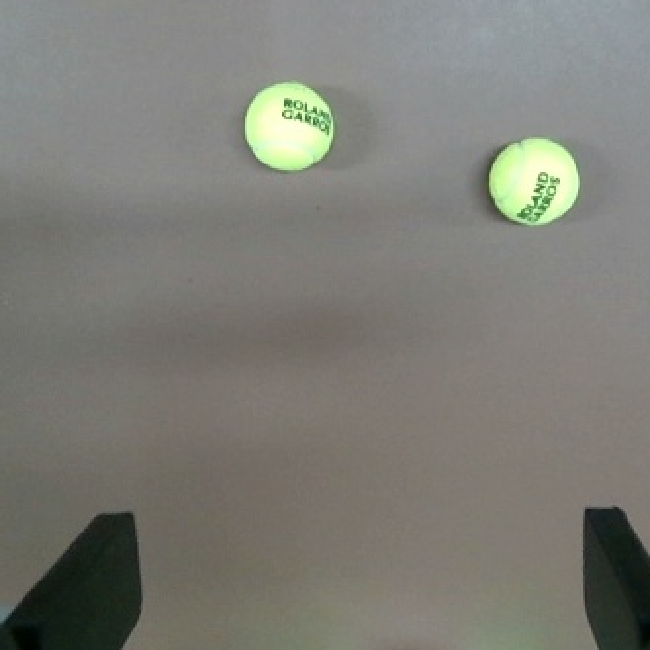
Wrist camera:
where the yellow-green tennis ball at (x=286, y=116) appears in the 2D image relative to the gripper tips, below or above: Above.
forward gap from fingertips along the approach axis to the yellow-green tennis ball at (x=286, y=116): 41.6 cm.
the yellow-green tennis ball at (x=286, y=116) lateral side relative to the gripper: Left.
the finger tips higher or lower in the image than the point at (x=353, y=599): Higher.
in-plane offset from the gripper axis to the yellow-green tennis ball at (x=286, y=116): 7.8 cm to the left; 11.0 cm up.
